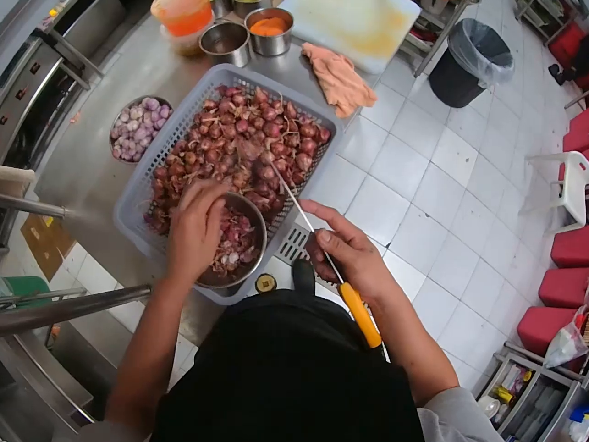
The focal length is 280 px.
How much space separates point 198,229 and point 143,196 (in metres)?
0.24

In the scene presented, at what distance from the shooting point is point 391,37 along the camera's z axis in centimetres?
62.4

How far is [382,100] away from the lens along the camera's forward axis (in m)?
1.48

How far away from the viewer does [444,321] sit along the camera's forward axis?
135.4 centimetres

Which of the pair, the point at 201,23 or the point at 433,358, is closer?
the point at 433,358

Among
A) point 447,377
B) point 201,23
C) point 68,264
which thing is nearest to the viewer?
point 447,377

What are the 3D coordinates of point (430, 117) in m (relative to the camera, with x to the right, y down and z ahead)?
(0.834, -0.623, 1.480)

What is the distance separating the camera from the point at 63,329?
3.002 ft

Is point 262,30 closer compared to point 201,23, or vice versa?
point 201,23

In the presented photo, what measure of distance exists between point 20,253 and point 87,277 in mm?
662

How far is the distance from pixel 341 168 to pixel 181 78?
1.02m

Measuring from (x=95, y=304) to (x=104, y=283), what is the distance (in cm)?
129.9

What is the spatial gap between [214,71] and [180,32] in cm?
19.4

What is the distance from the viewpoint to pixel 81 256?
4.350 feet

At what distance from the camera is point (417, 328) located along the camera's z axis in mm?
365

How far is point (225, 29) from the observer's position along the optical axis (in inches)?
21.54

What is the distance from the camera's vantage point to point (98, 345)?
3.670 ft

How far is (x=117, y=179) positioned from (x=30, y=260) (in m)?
1.52

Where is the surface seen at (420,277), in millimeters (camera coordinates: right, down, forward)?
(687, 295, 1395)

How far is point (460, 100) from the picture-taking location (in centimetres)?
138.8

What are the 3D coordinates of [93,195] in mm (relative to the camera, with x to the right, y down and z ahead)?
(-509, -71, 580)

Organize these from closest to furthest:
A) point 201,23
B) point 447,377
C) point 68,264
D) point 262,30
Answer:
point 447,377 → point 201,23 → point 262,30 → point 68,264

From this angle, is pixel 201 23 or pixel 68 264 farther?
pixel 68 264
